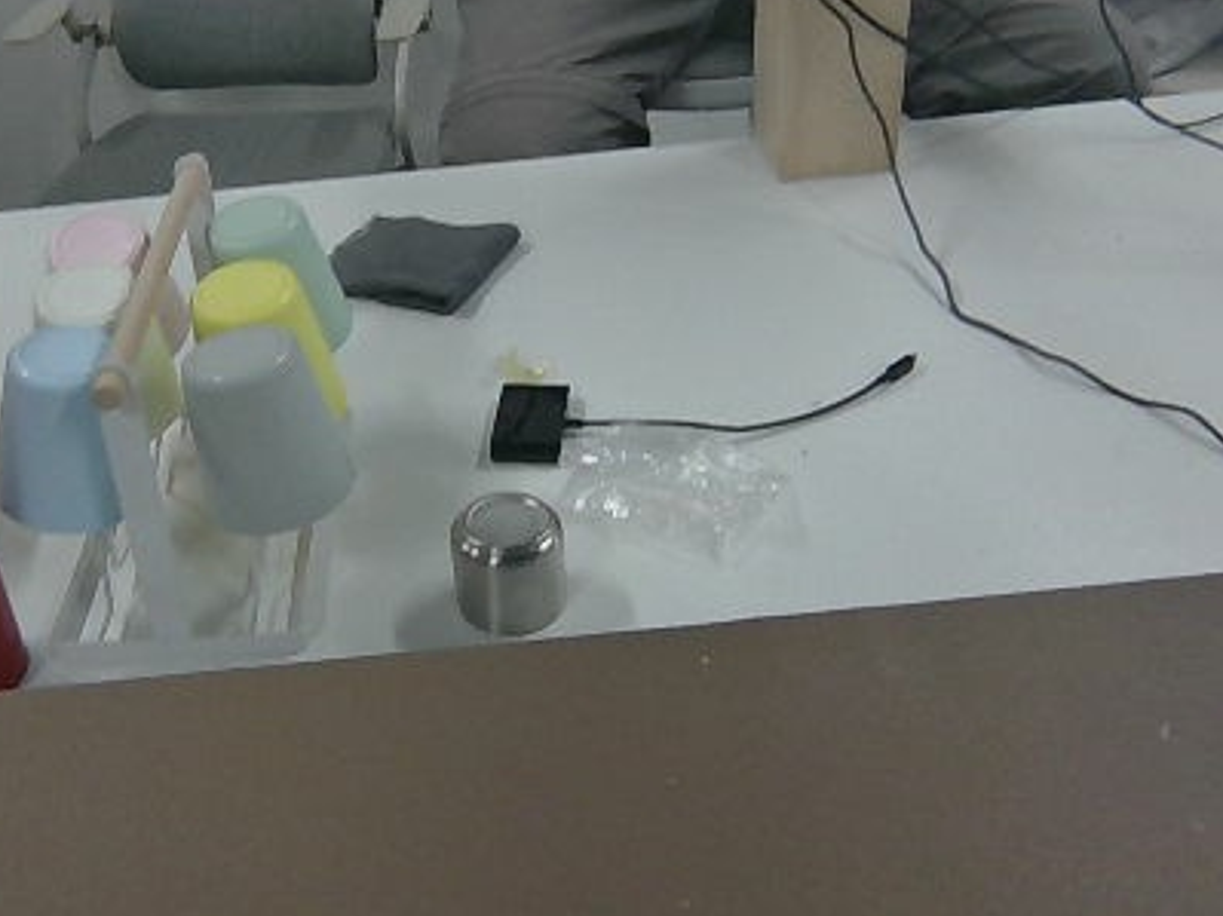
Prompt: Would the cup @ [271, 439] make it through a 40 millimeters-wide passage?
Response: no

